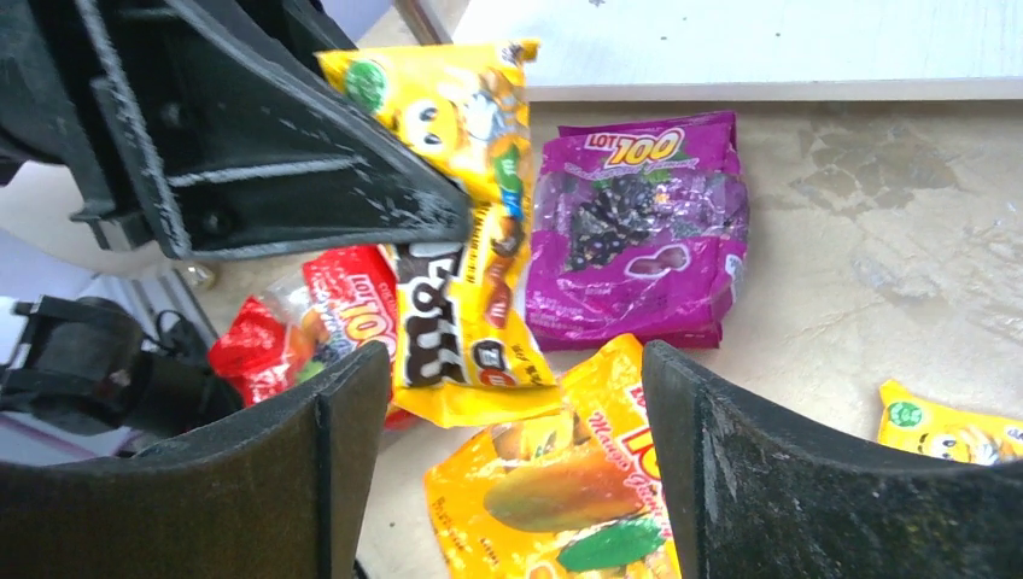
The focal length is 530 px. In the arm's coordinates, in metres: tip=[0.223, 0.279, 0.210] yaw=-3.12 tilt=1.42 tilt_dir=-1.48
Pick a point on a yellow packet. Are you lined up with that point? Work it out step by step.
Yellow packet: at (544, 497)
Going straight down, the gripper lands at: (534, 368)
Offset right in the picture ≈ -0.046 m
Offset up in the picture ≈ -0.017 m
Picture right, in the arm's axes = (cos(yaw), sin(yaw)) = (cos(-3.12), sin(-3.12)) = (-1.000, -0.022)
Picture up, in the arm's axes = (-sin(yaw), cos(yaw)) = (0.022, -1.000)
Move = offset right × picture right + offset up × picture up = -0.046 × (-1.000, -0.022) + (-0.017) × (0.022, -1.000) = (0.046, 0.018) m
Goal = tip + move = (0.223, 0.279) + (0.046, 0.018) = (0.269, 0.297) m
Distance to move = √(0.046² + 0.018²) = 0.049 m
Lined up (within 0.02 m)? 0.049 ≥ 0.02, so no
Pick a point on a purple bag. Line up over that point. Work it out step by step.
Purple bag: at (641, 222)
Going straight down, the gripper lands at: (534, 368)
Offset right in the picture ≈ 0.021 m
Offset up in the picture ≈ 0.146 m
Picture right, in the arm's axes = (cos(yaw), sin(yaw)) = (cos(-3.12), sin(-3.12)) = (-1.000, -0.022)
Picture up, in the arm's axes = (-sin(yaw), cos(yaw)) = (0.022, -1.000)
Move = offset right × picture right + offset up × picture up = 0.021 × (-1.000, -0.022) + 0.146 × (0.022, -1.000) = (-0.018, -0.146) m
Goal = tip + move = (0.223, 0.279) + (-0.018, -0.146) = (0.205, 0.133) m
Distance to move = √((-0.018)² + (-0.146)²) = 0.147 m
Lined up before the move (within 0.02 m)? 0.147 ≥ 0.02, so no
